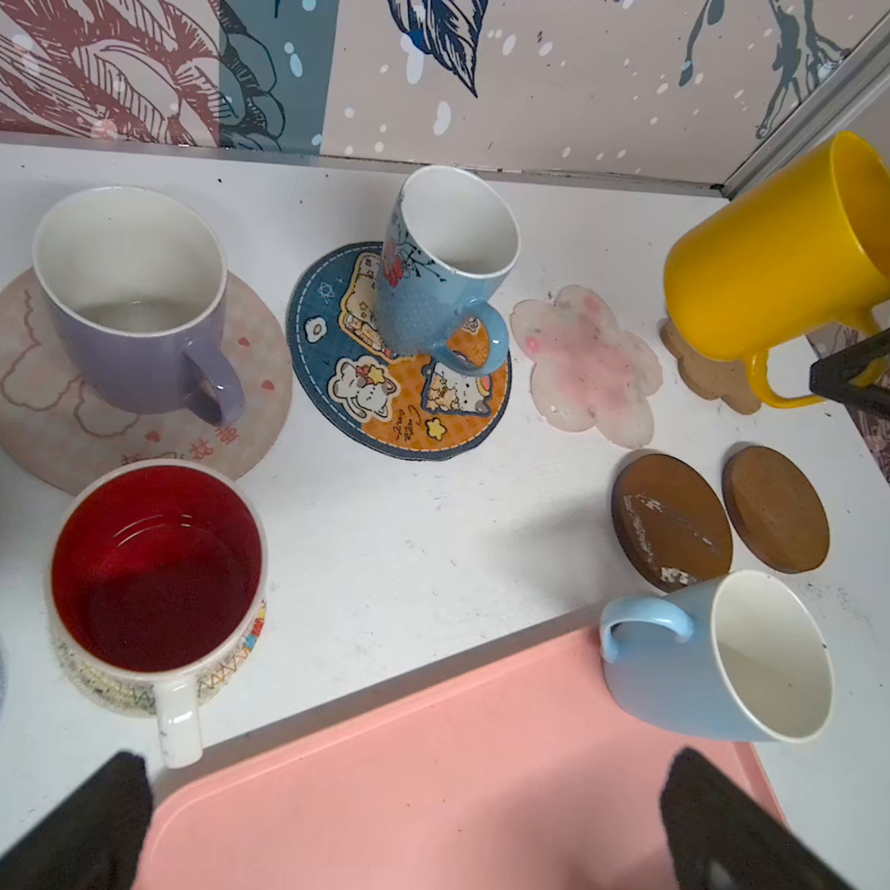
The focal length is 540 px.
Which lateral direction should the yellow cup be displaced in so that it is horizontally centred in the frame, the camera remaining stationary?
Answer: left
what's the camera-frame offset from the pink tray near 428,878 to the yellow cup near 783,248 (left/right, up/down, forward/back)?
Answer: 17.2 cm to the right, 30.3 cm up, 2.1 cm back
